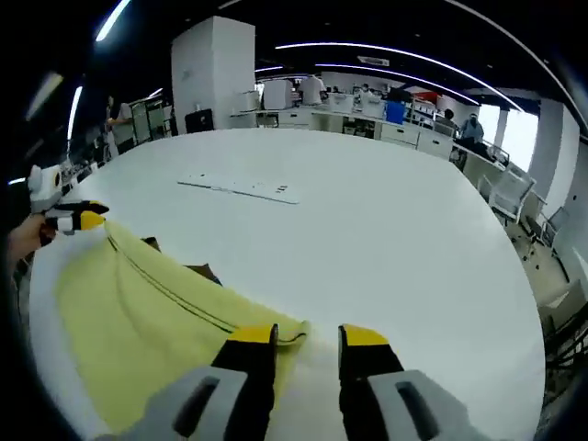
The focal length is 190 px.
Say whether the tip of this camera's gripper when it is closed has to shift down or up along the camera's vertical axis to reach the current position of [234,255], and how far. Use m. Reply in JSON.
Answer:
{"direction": "up", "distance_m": 0.032}

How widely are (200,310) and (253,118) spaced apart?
3.03 metres

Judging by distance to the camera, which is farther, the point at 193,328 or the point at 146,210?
the point at 146,210

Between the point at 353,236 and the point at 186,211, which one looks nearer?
the point at 353,236

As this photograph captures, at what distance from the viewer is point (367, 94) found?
5.105ft

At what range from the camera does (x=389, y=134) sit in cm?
165.5

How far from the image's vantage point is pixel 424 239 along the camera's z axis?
0.22m

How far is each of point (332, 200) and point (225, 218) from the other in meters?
0.16

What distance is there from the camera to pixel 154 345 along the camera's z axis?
98 millimetres

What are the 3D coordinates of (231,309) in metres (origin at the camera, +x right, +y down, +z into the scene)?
(-0.053, 0.055, 0.128)

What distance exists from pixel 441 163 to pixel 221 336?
0.77 meters

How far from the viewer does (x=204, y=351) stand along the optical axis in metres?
0.11

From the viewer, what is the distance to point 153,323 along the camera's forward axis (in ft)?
0.36

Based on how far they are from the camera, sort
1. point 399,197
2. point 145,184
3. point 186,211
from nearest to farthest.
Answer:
point 186,211
point 399,197
point 145,184

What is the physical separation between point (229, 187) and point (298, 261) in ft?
0.68

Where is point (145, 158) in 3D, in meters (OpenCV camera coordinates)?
(-0.712, -0.342, 0.605)

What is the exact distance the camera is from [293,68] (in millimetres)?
4261

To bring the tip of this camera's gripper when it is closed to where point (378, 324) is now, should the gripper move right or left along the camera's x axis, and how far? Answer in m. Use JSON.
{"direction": "right", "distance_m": 0.052}

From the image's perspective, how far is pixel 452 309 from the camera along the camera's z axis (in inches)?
5.63

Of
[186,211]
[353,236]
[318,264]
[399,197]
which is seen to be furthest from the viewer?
[399,197]

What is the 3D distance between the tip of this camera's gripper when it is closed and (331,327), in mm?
25

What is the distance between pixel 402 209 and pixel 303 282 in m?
0.20

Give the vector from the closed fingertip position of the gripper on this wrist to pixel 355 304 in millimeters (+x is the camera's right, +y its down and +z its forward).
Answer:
(34, 6, 30)

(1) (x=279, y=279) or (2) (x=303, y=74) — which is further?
(2) (x=303, y=74)

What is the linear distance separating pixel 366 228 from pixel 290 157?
11.46 inches

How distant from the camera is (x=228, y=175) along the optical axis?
1.186 ft

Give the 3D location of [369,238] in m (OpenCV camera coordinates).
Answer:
(0.080, 0.005, 0.224)
